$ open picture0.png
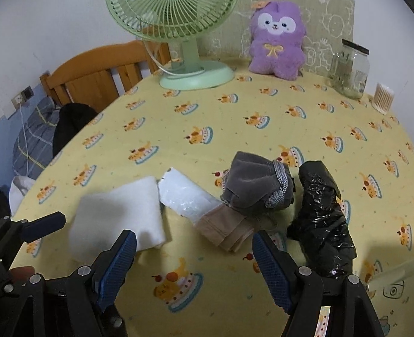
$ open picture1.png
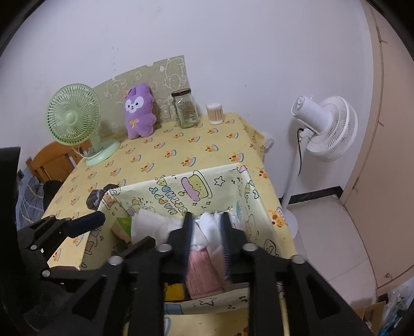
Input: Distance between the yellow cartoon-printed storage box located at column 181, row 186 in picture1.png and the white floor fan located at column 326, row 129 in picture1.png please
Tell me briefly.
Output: Close to 57.5 cm.
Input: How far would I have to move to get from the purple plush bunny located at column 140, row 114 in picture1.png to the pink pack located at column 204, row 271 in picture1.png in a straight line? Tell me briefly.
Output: Best guess: 56.3 cm.
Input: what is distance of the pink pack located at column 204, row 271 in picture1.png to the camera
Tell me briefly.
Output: I'd estimate 16.4 cm.
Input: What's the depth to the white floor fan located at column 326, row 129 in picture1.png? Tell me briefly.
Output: Approximately 45.1 cm.
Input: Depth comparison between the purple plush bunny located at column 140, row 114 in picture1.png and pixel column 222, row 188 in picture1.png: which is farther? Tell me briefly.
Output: The farther one is the purple plush bunny located at column 140, row 114 in picture1.png.
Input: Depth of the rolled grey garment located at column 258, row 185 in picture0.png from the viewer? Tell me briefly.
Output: About 13.5 cm.
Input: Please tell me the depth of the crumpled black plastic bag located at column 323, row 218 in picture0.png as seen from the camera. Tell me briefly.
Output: Approximately 11.8 cm.
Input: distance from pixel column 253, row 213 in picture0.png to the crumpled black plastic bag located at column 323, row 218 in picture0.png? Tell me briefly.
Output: They're about 5.8 cm apart.
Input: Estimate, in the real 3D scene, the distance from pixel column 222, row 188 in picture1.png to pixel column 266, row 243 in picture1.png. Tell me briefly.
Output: Estimated: 9.7 cm.
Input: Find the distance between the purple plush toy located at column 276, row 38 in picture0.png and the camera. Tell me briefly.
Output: Approximately 31.6 cm.
